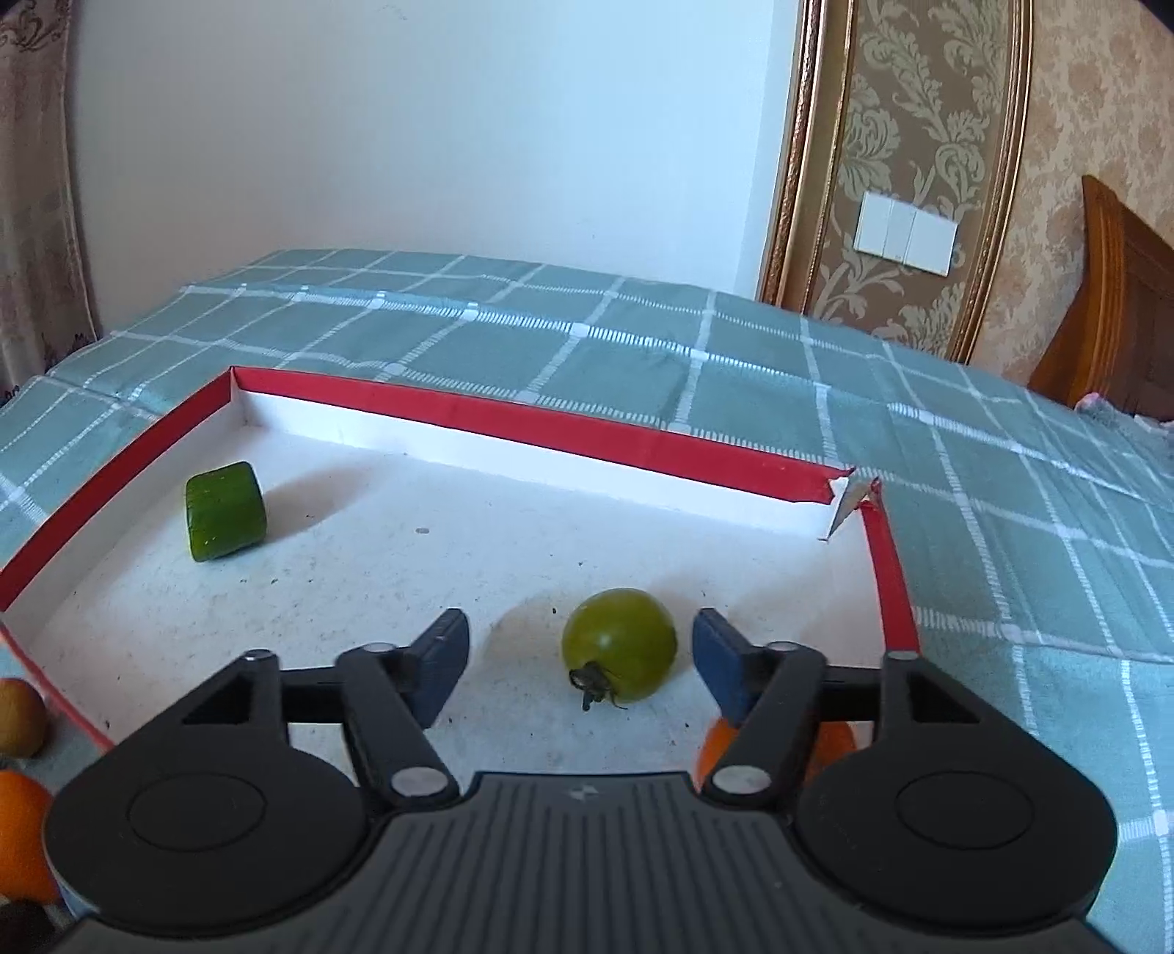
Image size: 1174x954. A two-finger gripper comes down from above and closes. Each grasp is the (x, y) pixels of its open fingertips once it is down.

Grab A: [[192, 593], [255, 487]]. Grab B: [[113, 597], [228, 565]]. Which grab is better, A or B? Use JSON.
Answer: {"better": "A", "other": "finger_hits_object"}

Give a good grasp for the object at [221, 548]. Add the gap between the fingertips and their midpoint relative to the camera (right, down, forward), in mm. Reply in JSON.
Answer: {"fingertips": [[177, 549], [295, 515]], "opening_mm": 54, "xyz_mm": [-139, 18, 187]}

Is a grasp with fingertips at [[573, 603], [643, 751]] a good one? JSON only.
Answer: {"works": true}

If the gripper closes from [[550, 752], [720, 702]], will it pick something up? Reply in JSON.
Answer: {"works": false, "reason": "slips"}

